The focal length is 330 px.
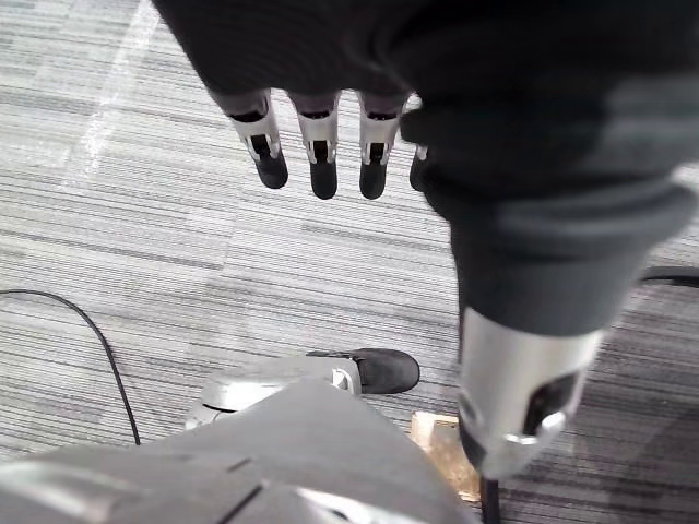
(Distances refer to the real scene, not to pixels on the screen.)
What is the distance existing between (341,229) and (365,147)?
16.27 inches

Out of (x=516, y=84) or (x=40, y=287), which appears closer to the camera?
(x=516, y=84)

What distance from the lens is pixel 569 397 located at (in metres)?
0.084

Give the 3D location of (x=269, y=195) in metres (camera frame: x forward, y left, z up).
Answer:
(0.590, 0.160, 0.136)

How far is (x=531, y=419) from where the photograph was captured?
0.087 metres

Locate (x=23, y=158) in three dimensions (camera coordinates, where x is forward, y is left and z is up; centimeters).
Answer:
(61.3, 62.8, 21.2)

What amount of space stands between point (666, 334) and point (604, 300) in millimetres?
654

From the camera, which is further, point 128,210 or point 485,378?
point 128,210

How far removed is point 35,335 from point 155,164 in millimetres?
348

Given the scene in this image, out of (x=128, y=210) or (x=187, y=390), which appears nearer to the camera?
(x=187, y=390)

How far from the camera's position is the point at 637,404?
510mm

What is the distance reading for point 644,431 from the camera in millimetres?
502

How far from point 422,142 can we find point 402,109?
74 millimetres

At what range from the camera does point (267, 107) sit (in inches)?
4.89

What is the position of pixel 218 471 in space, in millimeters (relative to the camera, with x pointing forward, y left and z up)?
(104, 44, -62)

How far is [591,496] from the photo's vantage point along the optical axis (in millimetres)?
486

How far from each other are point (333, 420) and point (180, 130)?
2.141 feet

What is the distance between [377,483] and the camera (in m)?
0.113

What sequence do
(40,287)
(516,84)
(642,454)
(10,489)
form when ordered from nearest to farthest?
(516,84) → (10,489) → (642,454) → (40,287)

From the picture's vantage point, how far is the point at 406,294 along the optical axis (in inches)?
21.60

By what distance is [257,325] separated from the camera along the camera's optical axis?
0.537 metres

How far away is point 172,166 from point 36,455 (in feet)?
2.000

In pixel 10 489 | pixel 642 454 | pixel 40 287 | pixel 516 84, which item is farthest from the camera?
pixel 40 287
